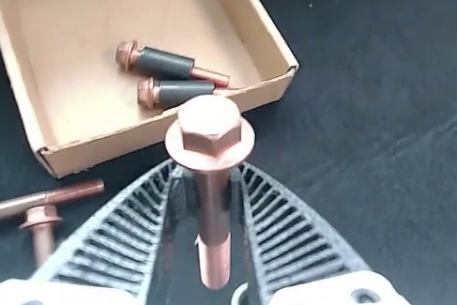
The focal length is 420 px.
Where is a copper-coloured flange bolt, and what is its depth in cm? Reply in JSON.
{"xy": [159, 64], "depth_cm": 27.6}
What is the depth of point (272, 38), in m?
0.275
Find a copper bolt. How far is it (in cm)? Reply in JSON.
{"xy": [209, 141], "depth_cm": 10.4}
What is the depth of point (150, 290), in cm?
8.1
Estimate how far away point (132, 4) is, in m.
0.314
